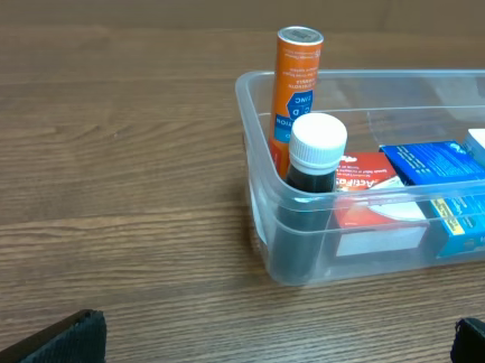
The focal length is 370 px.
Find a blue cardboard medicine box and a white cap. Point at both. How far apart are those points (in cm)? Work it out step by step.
Blue cardboard medicine box: at (429, 163), depth ≈ 31.6 cm
White cap: at (317, 141), depth ≈ 18.8 cm
Gap in the image plane ≈ 11.1 cm
Depth gap = 31.6 − 18.8 = 12.8 cm
Total distance = √(gap in the image plane² + depth gap²) = √(11.1² + 12.8²) = 16.9 cm
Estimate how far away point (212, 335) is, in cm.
22.5
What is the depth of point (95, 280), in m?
0.241
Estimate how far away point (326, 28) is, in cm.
59.8
